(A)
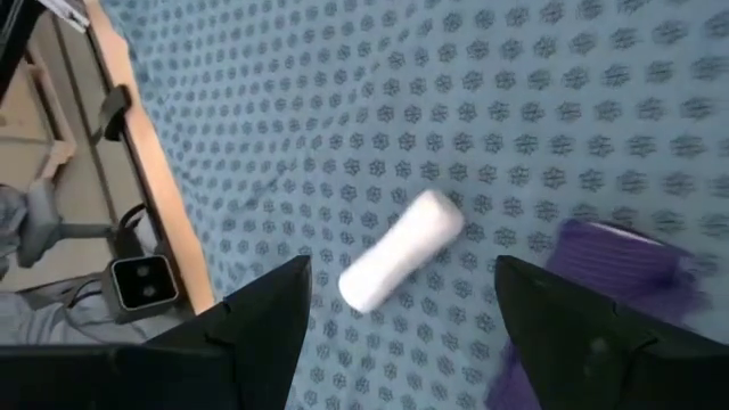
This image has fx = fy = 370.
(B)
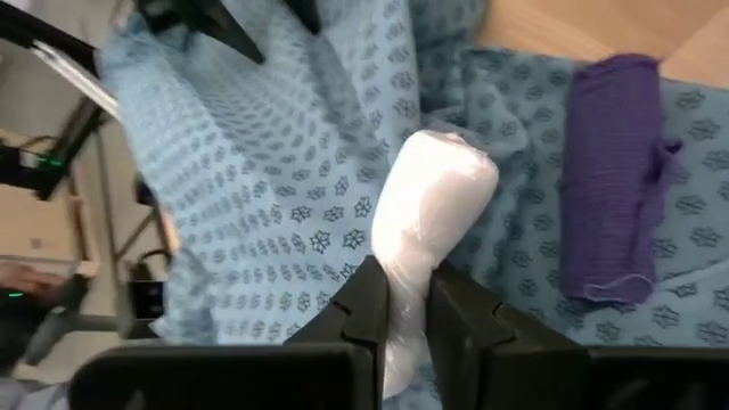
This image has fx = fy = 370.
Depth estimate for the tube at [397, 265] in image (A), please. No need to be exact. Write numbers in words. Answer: Eighteen centimetres.
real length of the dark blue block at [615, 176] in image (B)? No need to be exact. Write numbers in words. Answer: Twelve centimetres.
